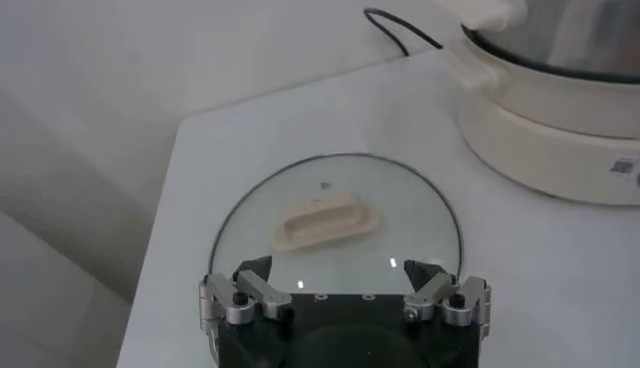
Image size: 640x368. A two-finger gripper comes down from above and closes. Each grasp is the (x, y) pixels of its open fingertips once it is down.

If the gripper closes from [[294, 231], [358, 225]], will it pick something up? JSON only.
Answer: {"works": false, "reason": "too_narrow"}

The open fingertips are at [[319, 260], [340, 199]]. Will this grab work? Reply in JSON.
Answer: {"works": true}

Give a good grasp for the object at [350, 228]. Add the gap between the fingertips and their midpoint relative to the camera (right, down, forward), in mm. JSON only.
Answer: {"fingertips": [[353, 249], [375, 196]], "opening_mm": 72, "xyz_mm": [48, 34, 351]}

